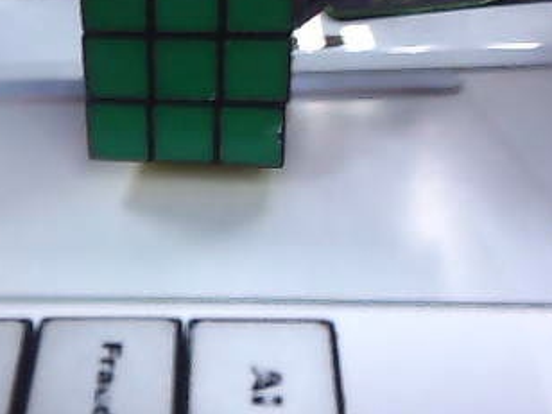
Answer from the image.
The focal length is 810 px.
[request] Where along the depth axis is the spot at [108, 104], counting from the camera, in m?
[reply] Estimated at 0.20 m.
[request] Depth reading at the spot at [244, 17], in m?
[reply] Roughly 0.19 m.
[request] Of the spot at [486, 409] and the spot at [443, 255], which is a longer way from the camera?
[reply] The spot at [443, 255] is the more distant one.
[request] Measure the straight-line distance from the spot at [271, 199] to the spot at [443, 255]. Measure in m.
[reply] Approximately 0.05 m.
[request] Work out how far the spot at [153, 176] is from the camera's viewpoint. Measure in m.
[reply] It's 0.23 m away.
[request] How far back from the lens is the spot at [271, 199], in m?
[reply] Roughly 0.22 m.
